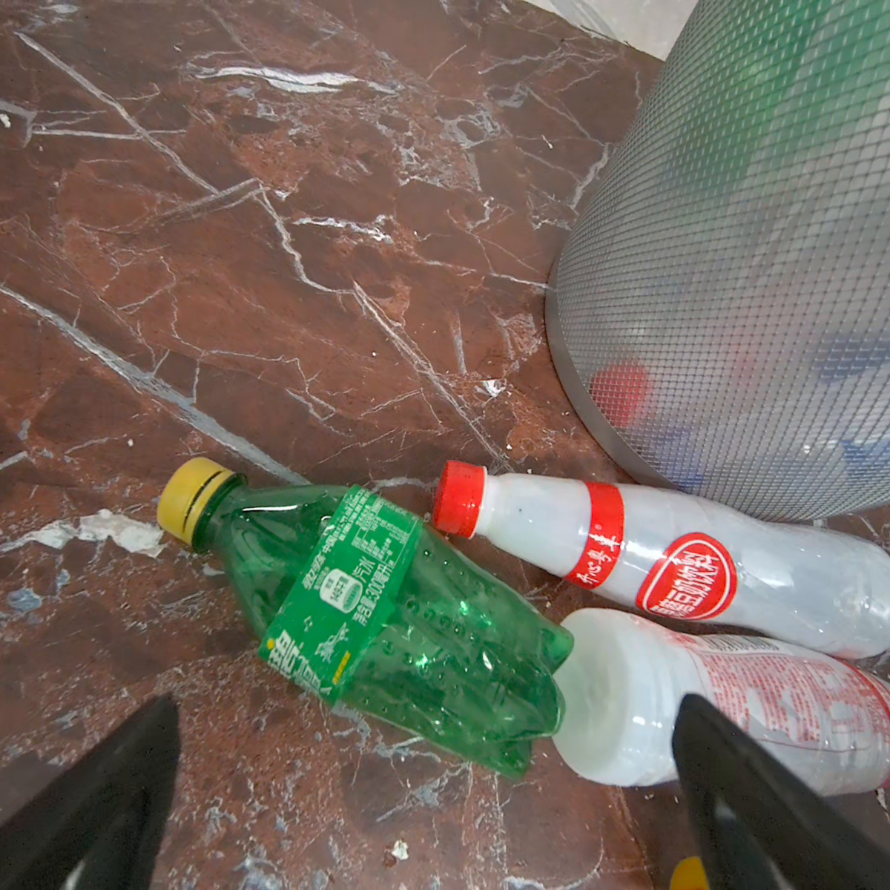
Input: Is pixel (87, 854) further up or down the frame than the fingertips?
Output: Down
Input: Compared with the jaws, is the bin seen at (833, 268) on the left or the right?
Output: Right
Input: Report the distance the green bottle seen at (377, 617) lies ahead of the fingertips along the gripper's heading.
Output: 7.0 centimetres
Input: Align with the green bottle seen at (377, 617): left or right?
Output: Left
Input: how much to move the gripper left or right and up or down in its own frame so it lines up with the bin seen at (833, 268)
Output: Right 12.9 centimetres; up 6.3 centimetres
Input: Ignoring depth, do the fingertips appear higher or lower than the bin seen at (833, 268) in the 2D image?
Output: Lower
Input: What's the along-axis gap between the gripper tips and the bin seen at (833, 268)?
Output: 9.8 centimetres
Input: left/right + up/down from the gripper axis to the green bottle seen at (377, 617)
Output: Left 1.5 centimetres; down 4.2 centimetres
